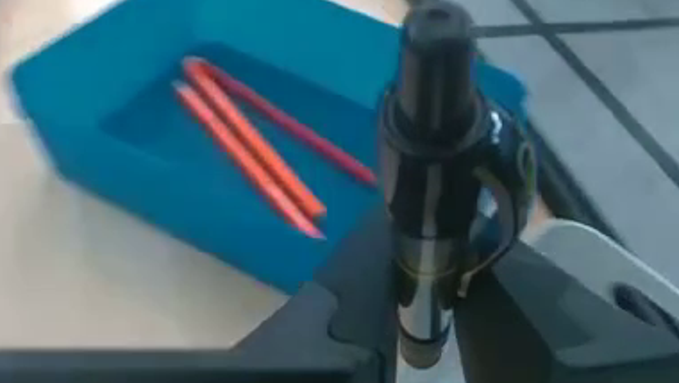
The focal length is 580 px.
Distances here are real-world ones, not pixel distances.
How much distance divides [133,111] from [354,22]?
16.1cm

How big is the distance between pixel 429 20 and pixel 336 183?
1.057ft

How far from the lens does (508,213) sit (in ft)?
0.236

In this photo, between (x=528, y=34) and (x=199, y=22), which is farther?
(x=528, y=34)

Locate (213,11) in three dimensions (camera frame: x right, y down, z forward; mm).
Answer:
(-94, -135, 426)

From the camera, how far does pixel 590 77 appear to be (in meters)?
2.028

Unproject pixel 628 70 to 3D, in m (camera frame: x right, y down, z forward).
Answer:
(1.084, -0.453, 2.108)

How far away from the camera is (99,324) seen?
29.3cm

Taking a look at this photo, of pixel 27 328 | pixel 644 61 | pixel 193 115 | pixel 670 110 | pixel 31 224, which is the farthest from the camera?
pixel 644 61

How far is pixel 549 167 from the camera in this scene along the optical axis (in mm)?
390

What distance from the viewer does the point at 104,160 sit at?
11.90 inches

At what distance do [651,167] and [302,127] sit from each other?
1687 mm

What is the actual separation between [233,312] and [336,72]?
197 mm

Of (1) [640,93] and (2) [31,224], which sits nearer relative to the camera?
(2) [31,224]

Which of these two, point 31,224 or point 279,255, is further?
point 31,224

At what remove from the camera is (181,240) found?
1.088 ft

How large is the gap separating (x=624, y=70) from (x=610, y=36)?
0.233 meters

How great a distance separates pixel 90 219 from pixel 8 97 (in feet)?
0.386

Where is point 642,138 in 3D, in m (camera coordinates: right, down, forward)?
(0.988, -0.172, 1.849)

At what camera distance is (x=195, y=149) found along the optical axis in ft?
1.228

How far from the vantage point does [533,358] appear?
0.063 m

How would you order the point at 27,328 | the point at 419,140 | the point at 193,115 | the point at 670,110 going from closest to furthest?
the point at 419,140 < the point at 27,328 < the point at 193,115 < the point at 670,110

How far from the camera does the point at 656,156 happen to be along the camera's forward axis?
70.93 inches
